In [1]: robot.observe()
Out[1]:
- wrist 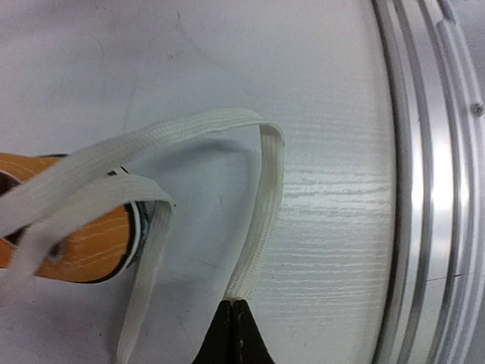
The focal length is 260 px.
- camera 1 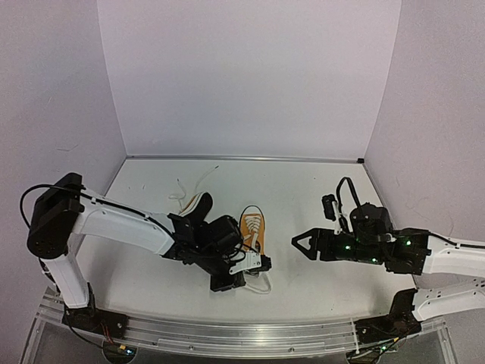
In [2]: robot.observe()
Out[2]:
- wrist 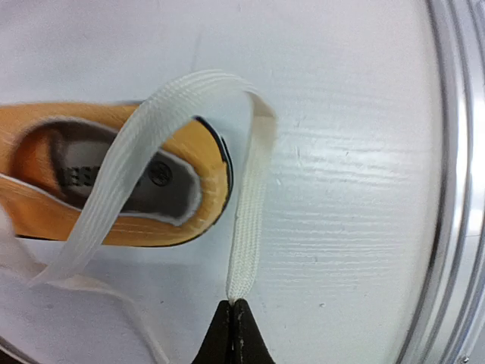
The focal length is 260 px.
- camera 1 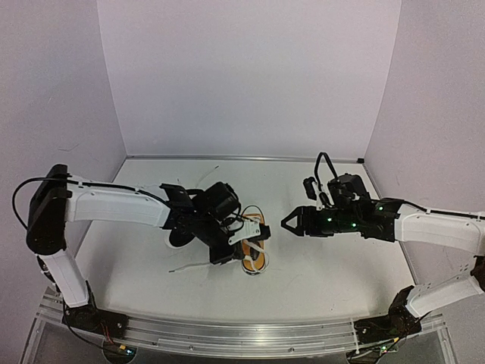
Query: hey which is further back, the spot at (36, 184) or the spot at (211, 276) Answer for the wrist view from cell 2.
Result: the spot at (211, 276)
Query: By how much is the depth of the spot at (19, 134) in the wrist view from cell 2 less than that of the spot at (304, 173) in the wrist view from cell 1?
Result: 71 mm
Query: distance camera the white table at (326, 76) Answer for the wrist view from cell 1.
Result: 147 mm
